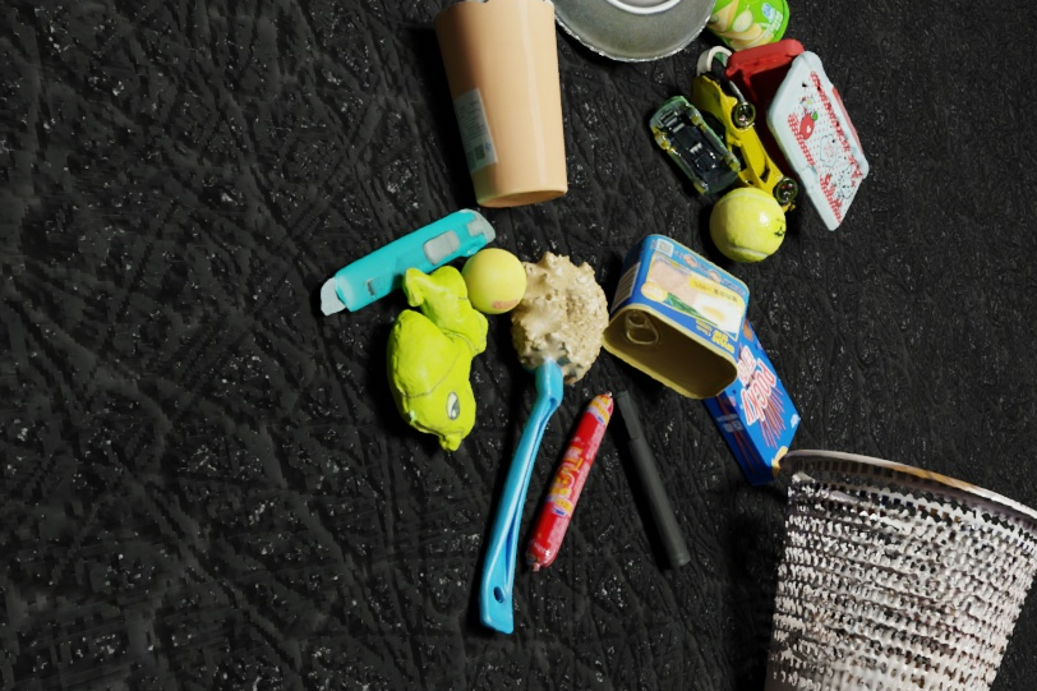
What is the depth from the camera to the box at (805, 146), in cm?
108.5
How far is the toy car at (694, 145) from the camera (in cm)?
98.5
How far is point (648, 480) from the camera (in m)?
0.817
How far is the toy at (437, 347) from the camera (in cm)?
66.7
